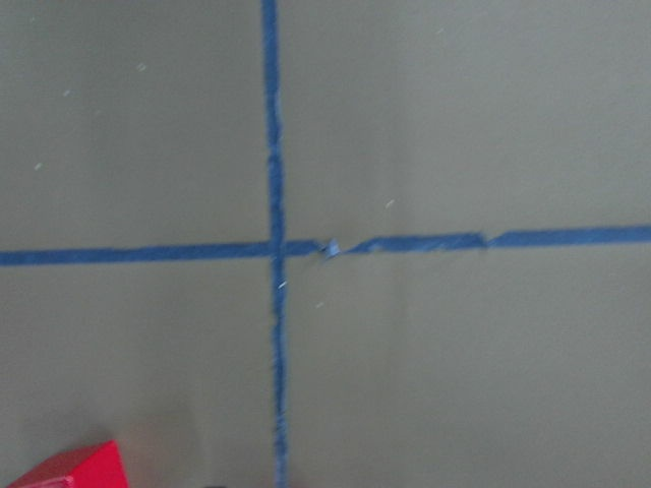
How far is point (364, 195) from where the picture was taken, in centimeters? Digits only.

29.0

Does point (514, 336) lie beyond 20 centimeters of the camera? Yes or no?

yes

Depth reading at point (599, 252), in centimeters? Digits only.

27.8

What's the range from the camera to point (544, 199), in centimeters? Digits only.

28.0

